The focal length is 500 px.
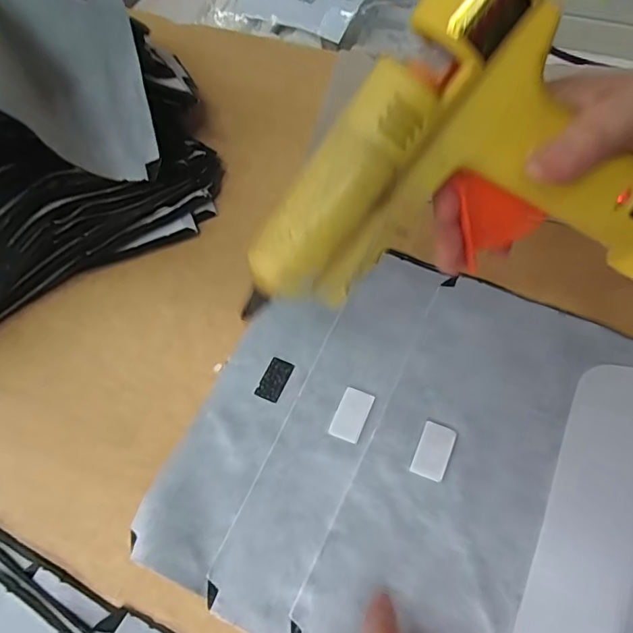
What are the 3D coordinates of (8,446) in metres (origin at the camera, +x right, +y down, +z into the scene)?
(-0.197, 0.083, 0.319)

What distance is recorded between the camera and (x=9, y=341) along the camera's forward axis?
0.35 metres

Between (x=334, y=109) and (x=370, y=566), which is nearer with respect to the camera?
(x=370, y=566)

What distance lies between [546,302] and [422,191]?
0.568ft

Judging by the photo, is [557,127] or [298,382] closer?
[557,127]

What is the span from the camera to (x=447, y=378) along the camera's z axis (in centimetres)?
32.1

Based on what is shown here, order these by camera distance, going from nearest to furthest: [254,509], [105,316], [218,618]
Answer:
1. [218,618]
2. [254,509]
3. [105,316]

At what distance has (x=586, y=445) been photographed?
0.945 feet

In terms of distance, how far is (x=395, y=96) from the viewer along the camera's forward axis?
0.20 m

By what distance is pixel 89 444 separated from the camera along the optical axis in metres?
0.32

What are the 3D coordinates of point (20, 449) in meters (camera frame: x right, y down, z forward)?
(-0.189, 0.085, 0.318)

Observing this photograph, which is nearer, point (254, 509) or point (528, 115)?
point (528, 115)

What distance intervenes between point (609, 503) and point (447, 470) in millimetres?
88

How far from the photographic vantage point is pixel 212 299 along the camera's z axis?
14.24 inches

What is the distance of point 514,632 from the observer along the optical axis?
247mm

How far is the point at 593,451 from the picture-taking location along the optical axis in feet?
0.94

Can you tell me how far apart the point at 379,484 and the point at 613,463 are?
0.437 feet

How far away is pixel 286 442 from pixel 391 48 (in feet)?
1.66

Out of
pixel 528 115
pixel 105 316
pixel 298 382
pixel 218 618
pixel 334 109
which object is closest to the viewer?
pixel 528 115

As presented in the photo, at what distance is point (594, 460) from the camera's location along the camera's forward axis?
285 mm

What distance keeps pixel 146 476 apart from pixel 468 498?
190mm

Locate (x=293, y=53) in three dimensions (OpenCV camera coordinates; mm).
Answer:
(-23, -261, 495)

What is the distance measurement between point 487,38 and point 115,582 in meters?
0.32
